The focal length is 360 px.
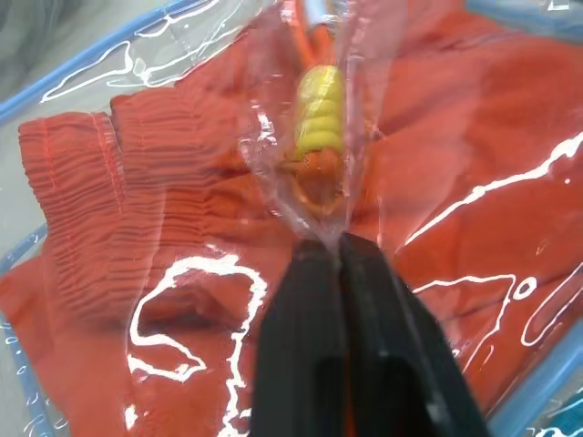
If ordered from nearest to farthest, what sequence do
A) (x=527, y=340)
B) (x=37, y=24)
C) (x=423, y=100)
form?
(x=527, y=340) < (x=423, y=100) < (x=37, y=24)

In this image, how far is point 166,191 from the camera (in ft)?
0.392

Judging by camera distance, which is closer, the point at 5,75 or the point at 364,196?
the point at 364,196

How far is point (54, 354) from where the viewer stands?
10.7 centimetres

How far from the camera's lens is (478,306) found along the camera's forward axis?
0.291 ft

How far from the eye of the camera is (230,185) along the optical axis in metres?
0.117

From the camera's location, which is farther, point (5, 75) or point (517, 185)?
point (5, 75)

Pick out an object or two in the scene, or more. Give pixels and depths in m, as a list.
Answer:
- small yellow coil [318,115]: 0.108 m

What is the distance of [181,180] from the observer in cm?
12.1

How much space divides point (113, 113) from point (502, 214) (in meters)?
0.136

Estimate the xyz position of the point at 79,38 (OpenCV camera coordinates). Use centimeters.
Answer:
(-14.8, -12.7, 24.8)

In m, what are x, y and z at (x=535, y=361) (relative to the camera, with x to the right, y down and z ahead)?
(0.059, 0.034, 0.086)

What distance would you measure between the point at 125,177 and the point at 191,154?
0.081ft

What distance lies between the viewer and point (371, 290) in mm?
67

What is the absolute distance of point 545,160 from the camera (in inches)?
3.95

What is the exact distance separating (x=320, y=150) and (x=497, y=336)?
6.6 cm

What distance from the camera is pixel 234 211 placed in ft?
0.370

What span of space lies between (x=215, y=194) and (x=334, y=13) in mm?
81
